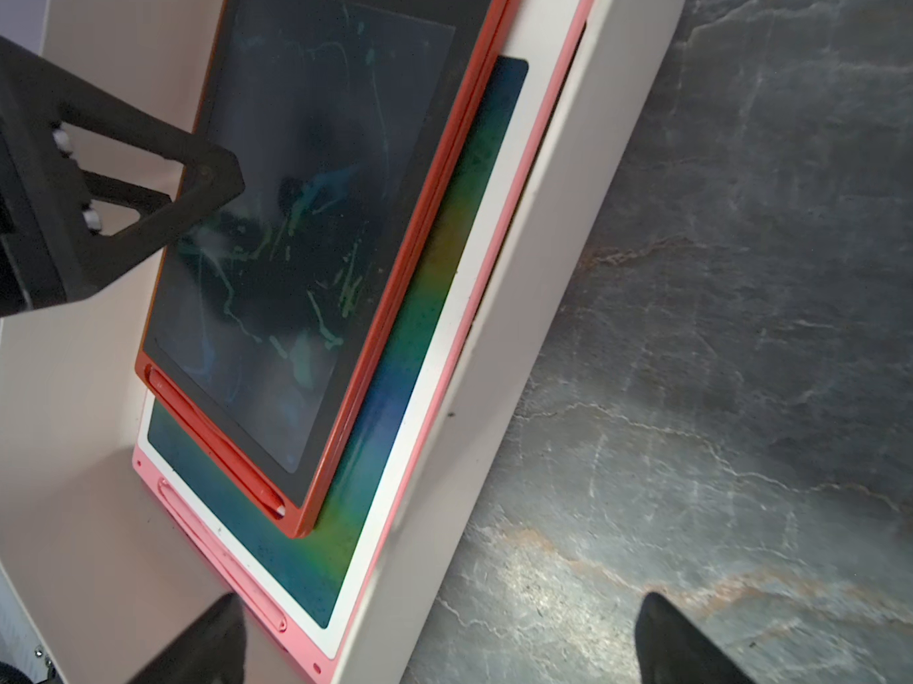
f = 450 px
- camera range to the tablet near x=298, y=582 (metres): 0.206
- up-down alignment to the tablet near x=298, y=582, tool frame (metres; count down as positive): 0.087
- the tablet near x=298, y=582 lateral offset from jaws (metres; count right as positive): -0.065
